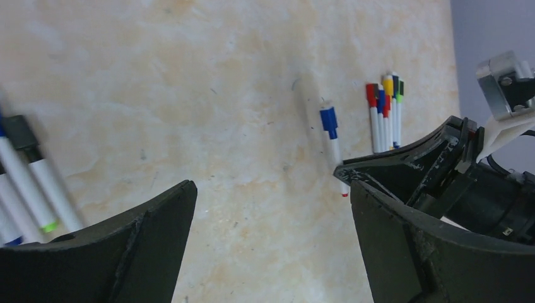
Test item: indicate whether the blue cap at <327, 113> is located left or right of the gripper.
right

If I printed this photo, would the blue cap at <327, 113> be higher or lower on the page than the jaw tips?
higher

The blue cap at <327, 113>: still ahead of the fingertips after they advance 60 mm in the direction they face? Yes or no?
yes

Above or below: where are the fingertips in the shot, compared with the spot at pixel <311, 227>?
above

